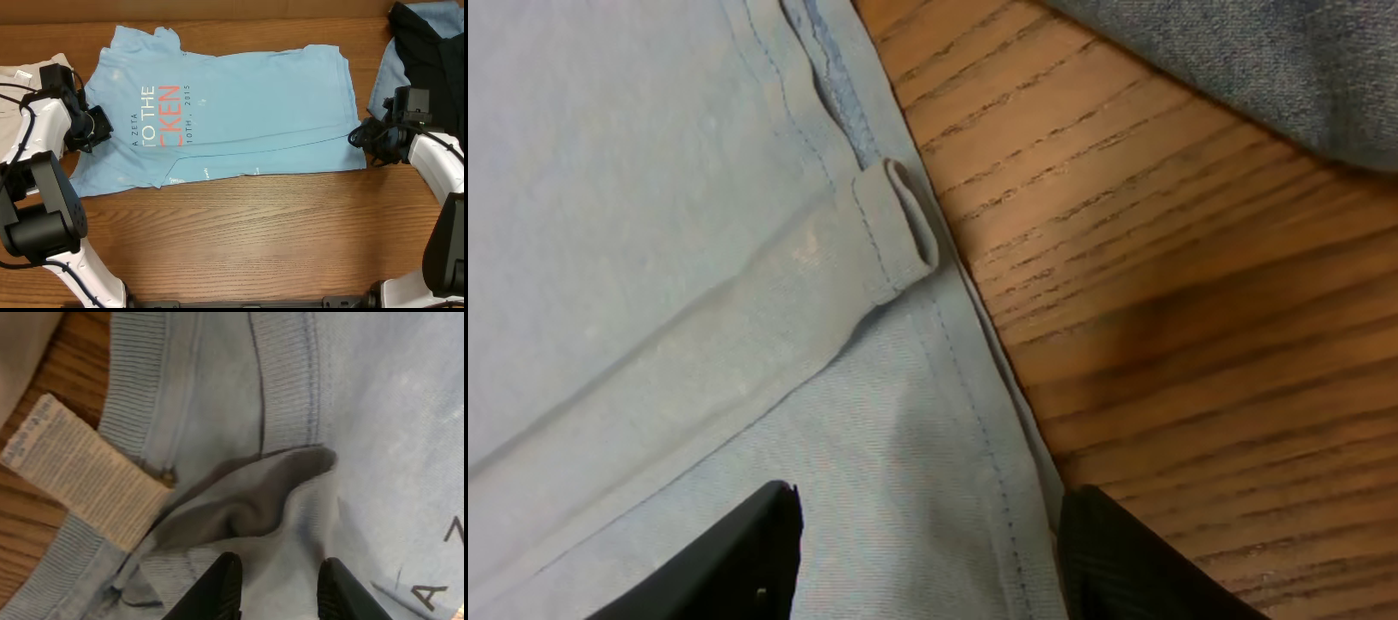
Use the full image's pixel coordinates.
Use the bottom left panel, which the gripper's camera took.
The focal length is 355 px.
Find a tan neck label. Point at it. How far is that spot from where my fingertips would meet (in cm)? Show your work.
Where the fingertips would meet: at (278, 570), depth ≈ 9.5 cm
Tan neck label: at (77, 467), depth ≈ 10.9 cm
Forward = object depth - fingertip depth = 10.9 - 9.5 = 1.4 cm
Right of the fingertips ≈ -6.3 cm
Down from the fingertips ≈ -2.7 cm
Straight-line distance = sqrt(forward^2 + right^2 + down^2) = sqrt(1.4^2 + (-6.3)^2 + (-2.7)^2) = 7.0 cm
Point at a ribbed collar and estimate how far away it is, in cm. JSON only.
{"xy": [287, 370], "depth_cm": 10.8}
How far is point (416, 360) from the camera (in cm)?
11.2
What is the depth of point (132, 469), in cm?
11.0
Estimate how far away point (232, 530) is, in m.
0.118
